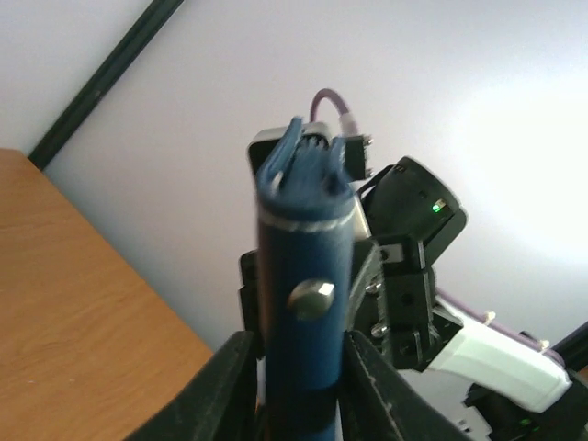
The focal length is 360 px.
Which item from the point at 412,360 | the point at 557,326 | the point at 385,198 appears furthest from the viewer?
the point at 557,326

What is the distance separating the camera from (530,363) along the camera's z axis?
1.085 feet

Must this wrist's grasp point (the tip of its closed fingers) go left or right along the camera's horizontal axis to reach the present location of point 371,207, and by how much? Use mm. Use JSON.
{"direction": "right", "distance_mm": 58}

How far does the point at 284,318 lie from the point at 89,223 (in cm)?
78.0

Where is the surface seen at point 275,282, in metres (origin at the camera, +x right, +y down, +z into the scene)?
(-0.003, 0.010, 0.060)

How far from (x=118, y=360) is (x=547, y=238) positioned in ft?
2.57

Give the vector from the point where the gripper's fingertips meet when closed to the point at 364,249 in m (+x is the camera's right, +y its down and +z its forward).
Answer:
(0.033, -0.022, 0.075)

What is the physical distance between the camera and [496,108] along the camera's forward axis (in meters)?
0.67

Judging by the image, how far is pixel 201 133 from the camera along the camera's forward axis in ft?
2.43

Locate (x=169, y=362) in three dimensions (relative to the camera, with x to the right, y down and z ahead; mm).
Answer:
(-205, 238, 604)

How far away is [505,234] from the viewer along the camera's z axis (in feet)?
2.27

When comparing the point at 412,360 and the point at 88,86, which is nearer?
the point at 412,360

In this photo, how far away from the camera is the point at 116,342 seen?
55.1cm

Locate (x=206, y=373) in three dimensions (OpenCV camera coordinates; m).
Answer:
(-0.016, 0.029, 0.069)

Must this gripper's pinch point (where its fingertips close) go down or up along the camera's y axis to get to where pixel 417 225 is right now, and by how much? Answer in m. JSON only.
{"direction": "up", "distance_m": 0.032}

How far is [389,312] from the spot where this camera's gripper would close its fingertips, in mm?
112

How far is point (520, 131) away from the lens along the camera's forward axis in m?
0.67

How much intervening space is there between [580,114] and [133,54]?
86.7 centimetres

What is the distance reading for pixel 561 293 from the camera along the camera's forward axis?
2.274ft

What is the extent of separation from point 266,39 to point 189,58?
16.3 centimetres

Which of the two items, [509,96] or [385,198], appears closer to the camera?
[385,198]

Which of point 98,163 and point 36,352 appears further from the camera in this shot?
point 98,163

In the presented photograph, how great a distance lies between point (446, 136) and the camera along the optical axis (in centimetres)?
68.6

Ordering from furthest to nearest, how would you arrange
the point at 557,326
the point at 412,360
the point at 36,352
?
the point at 557,326, the point at 36,352, the point at 412,360

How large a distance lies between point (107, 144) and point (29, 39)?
23.9 cm

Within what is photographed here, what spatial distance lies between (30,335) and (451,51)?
2.679ft

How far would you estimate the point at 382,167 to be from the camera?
2.312 ft
